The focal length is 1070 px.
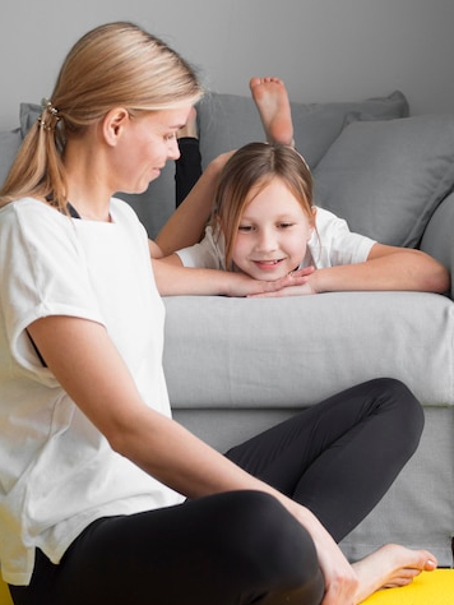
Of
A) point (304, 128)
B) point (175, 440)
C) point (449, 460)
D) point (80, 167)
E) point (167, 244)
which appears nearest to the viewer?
point (175, 440)

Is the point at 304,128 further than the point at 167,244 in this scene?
Yes

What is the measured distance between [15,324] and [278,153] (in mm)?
899

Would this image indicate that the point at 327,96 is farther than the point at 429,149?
Yes

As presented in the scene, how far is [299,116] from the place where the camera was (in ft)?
10.1

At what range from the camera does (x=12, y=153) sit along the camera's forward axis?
10.5ft

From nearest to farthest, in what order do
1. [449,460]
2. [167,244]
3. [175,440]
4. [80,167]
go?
[175,440]
[80,167]
[449,460]
[167,244]

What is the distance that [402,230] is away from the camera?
2.50m

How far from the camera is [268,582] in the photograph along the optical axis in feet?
3.88

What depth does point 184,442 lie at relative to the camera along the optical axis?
4.05ft

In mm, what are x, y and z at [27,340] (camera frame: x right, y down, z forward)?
(-247, 47, 1319)

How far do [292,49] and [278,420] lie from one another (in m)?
1.86

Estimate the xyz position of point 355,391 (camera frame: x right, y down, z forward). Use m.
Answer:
(0.21, 0.14, 1.75)

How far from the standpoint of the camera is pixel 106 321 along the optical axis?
1.43 meters

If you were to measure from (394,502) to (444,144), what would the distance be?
1107 millimetres

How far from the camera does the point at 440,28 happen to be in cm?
333

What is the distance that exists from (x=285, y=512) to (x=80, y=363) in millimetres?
297

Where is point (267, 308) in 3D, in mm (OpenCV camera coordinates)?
(70, 10, 1848)

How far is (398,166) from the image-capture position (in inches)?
101

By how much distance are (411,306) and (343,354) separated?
0.14 meters

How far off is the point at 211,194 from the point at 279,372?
50 cm

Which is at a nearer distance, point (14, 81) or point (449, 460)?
point (449, 460)

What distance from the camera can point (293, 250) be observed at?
2.00m
